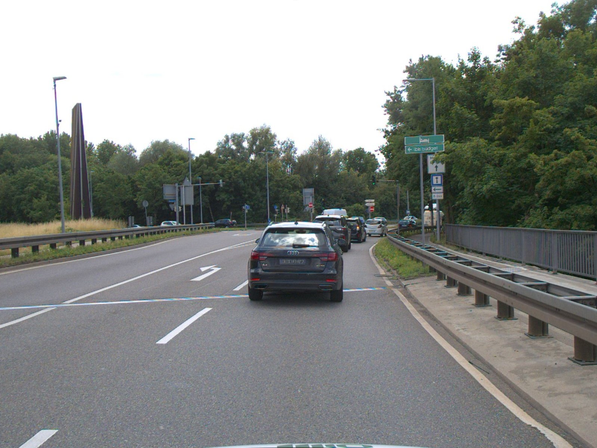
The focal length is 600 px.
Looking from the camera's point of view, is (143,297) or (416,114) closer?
(143,297)

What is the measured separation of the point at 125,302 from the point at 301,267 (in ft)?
11.0

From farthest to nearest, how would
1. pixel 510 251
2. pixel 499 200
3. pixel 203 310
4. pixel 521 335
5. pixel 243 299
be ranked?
pixel 499 200 > pixel 510 251 > pixel 243 299 > pixel 203 310 > pixel 521 335

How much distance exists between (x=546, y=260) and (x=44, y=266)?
46.4 feet

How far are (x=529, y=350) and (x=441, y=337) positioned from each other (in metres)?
1.40

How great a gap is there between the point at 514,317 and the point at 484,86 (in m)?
24.5

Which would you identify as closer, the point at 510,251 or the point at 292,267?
the point at 292,267

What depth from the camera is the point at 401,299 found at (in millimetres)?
11607

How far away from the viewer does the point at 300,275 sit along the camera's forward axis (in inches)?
401

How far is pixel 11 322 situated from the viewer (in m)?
8.97

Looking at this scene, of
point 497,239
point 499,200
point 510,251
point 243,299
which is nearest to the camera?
point 243,299

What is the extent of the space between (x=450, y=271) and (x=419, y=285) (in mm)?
2209

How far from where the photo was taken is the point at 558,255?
551 inches

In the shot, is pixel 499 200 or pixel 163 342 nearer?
pixel 163 342

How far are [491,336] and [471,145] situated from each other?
18817mm

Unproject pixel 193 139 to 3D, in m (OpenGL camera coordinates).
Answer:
(-9.87, 7.54, -56.51)

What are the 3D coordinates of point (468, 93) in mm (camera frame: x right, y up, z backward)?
(8719, 6406, -31031)

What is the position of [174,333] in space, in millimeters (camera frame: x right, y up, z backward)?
(-1638, -1380, -7968)

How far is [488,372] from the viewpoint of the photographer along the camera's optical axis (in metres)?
5.99

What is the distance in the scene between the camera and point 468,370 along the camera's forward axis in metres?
6.12

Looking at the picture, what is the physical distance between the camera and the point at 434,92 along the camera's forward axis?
32581 millimetres

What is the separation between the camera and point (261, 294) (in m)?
11.1

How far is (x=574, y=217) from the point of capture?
2010 centimetres
